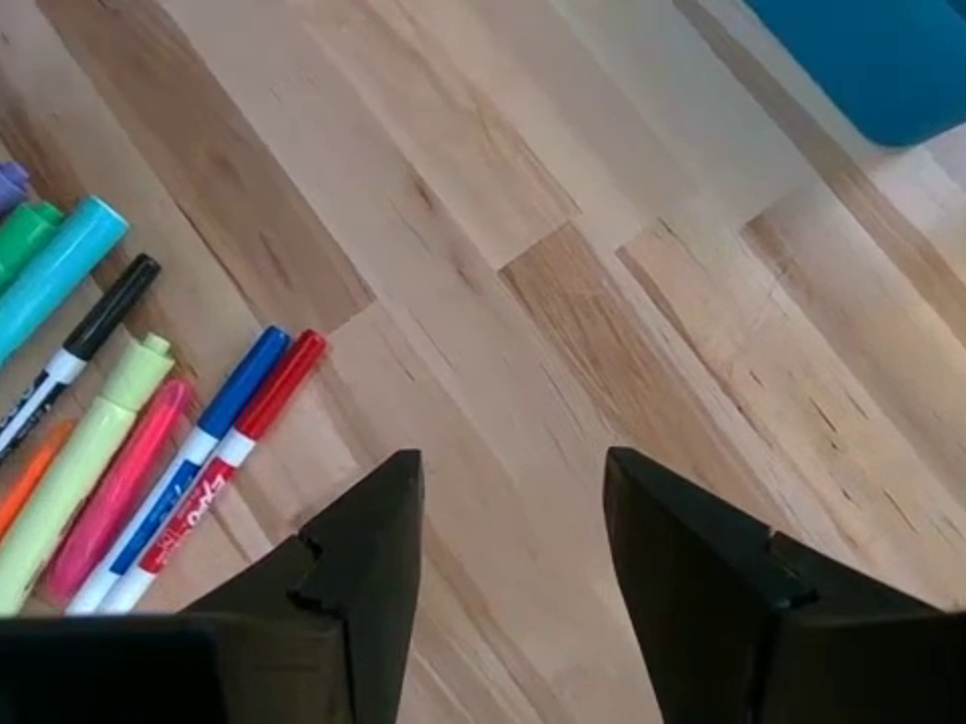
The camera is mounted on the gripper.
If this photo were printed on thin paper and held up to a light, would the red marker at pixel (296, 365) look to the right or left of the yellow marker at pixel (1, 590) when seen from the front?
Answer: right
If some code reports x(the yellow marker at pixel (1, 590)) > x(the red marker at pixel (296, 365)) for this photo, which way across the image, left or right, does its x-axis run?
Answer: left
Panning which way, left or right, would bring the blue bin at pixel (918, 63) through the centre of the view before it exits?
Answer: right
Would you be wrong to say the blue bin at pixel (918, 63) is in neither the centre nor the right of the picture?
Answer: yes
